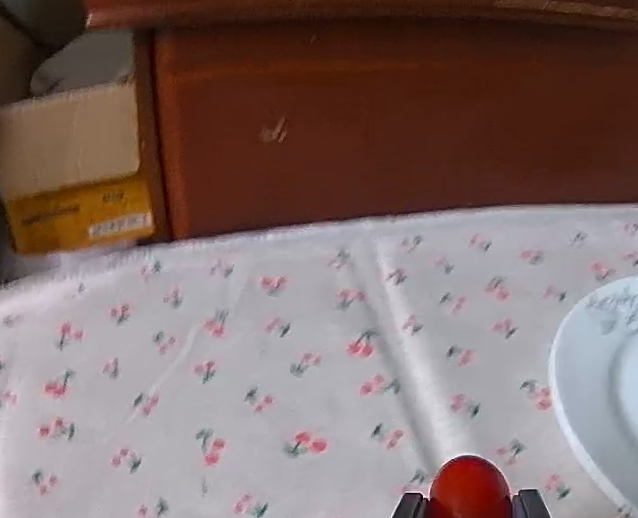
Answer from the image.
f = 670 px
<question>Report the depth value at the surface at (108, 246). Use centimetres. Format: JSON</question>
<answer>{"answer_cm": 54.3}</answer>
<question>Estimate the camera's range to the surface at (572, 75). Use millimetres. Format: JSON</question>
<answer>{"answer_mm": 366}</answer>
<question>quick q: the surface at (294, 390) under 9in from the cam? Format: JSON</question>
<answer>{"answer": false}</answer>
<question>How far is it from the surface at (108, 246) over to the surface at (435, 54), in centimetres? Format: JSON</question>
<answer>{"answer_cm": 32.1}</answer>
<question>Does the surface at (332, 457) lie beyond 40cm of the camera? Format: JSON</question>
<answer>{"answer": false}</answer>
